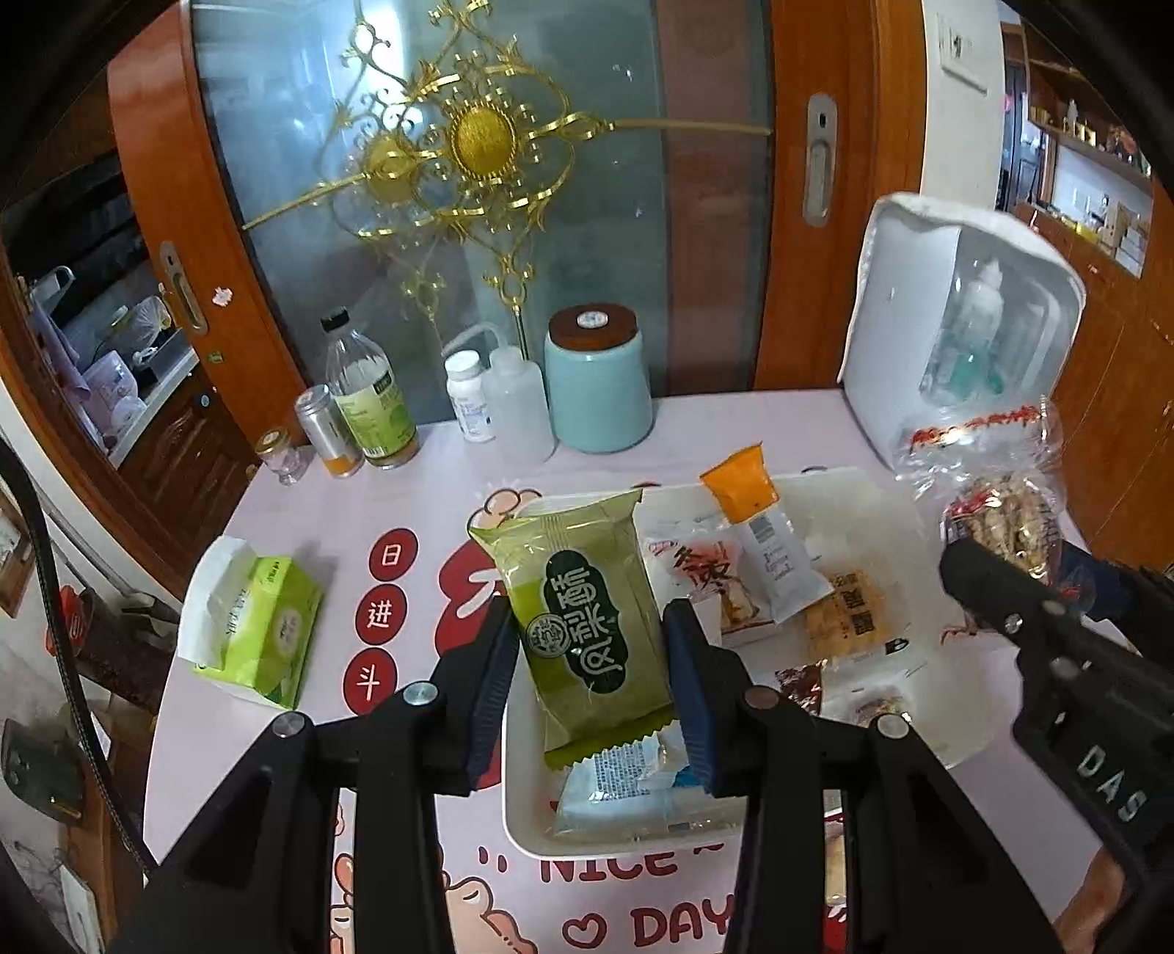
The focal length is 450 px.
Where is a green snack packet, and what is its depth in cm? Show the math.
Position in the image: (584, 624)
Opposite edges: (523, 640), (652, 597)
Span in pixels = √((652 − 523)² + (640 − 597)²) = 136 px
Real span ≈ 3.5 cm
Depth = focal length × real span ÷ span in pixels = 450 × 3.5 ÷ 136 = 11.6 cm
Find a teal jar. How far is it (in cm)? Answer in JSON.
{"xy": [599, 382], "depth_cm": 41.7}
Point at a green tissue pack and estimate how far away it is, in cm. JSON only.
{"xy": [265, 632], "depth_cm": 29.8}
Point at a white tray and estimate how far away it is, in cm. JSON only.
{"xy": [529, 823], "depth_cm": 20.5}
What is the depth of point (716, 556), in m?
0.318
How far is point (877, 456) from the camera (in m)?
0.444
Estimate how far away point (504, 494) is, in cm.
46.2
